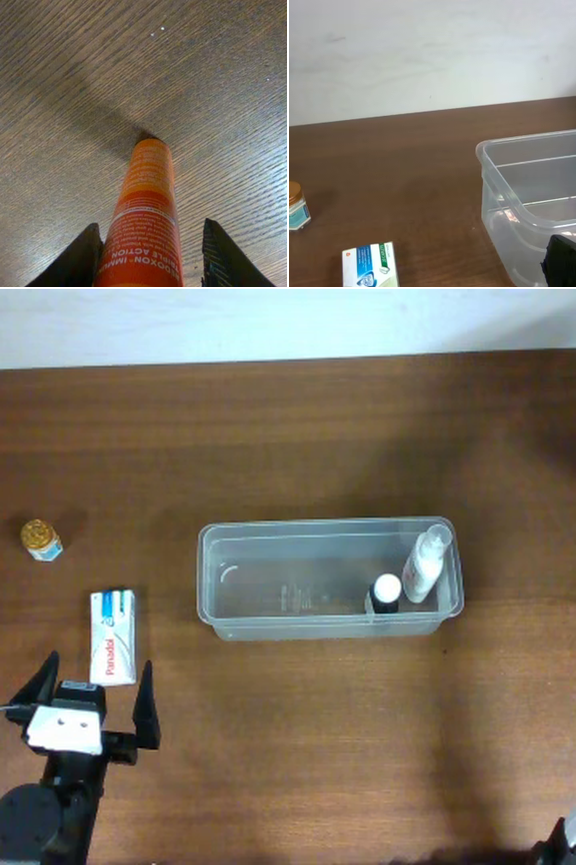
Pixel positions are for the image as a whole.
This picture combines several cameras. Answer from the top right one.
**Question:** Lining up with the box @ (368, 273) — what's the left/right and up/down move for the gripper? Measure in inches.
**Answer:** 1.6 inches to the left and 5.4 inches down should do it.

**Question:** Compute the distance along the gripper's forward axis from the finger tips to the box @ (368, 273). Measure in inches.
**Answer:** Close to 4.2 inches.

